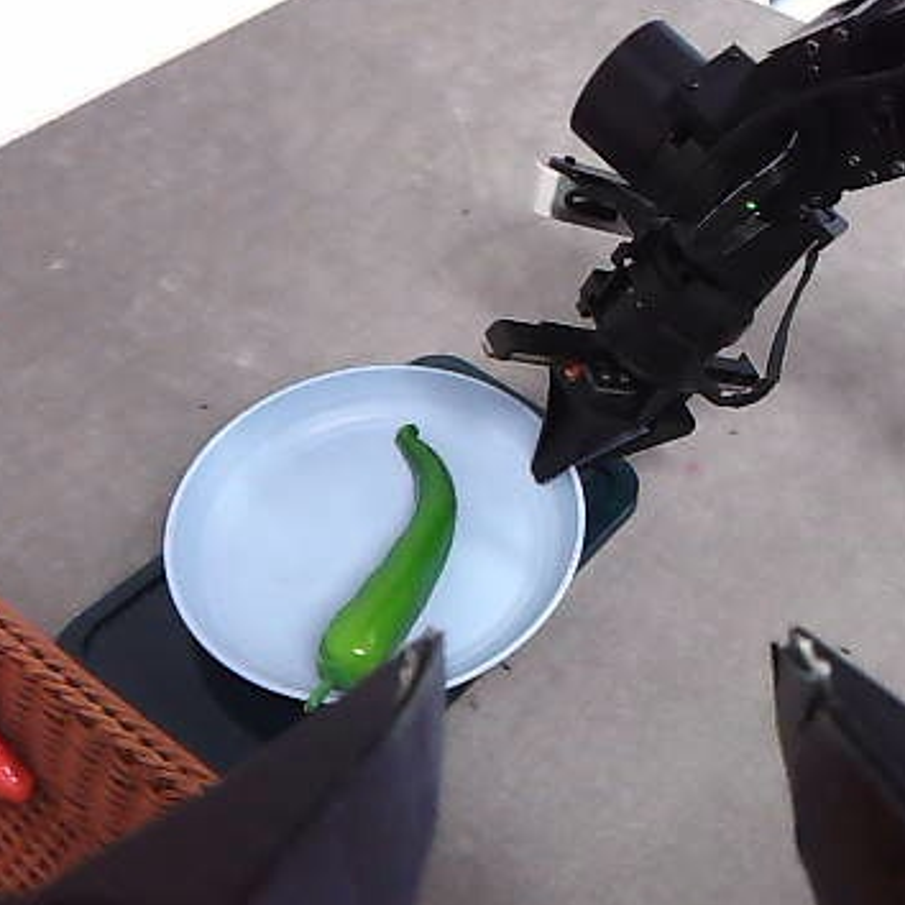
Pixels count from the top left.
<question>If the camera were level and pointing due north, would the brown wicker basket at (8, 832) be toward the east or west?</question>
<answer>west</answer>
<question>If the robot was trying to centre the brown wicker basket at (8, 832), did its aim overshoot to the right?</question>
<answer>yes</answer>
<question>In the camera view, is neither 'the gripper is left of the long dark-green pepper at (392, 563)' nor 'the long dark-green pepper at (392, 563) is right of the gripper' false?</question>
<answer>no</answer>
